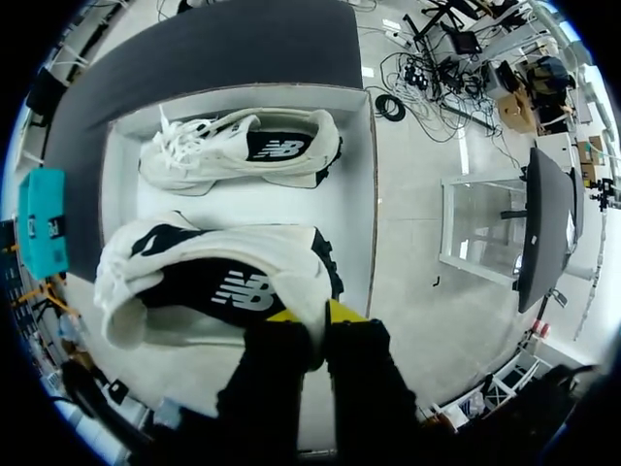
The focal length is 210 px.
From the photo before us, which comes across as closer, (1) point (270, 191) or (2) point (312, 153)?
(2) point (312, 153)

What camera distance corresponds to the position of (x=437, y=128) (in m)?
1.129

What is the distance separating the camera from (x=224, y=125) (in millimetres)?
188

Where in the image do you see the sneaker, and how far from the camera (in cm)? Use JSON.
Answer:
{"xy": [213, 282], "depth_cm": 13.7}

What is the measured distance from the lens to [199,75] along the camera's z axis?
250mm

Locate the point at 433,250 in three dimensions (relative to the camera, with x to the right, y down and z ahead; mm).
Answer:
(806, 152, 1223)

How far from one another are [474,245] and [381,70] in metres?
1.473

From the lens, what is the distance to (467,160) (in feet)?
3.898

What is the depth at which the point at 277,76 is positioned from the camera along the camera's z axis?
271mm

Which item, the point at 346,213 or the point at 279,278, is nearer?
the point at 279,278

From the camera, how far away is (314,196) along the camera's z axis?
0.966 ft

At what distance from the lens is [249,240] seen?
4.71 inches

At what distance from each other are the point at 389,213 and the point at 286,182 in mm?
992

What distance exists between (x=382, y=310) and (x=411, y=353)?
0.632 meters

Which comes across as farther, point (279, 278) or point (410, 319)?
point (410, 319)

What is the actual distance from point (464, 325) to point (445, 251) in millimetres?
963

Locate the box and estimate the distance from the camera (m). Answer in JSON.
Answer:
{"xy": [364, 194], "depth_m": 0.231}

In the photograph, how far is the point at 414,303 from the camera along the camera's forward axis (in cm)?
125.7

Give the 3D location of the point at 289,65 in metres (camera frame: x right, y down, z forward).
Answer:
(-0.044, -0.284, 0.270)
